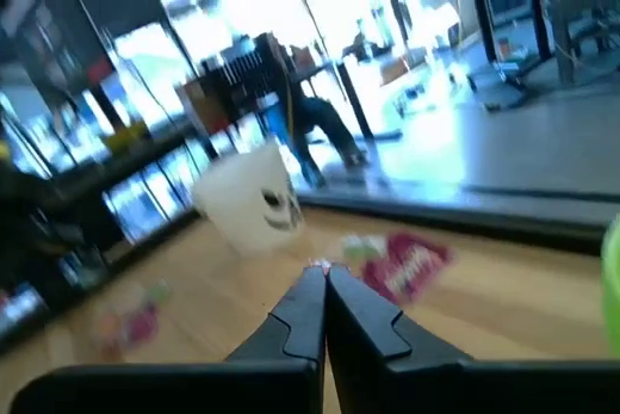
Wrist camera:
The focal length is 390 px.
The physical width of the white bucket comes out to 4.8 inches.
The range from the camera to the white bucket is 19.4 inches.
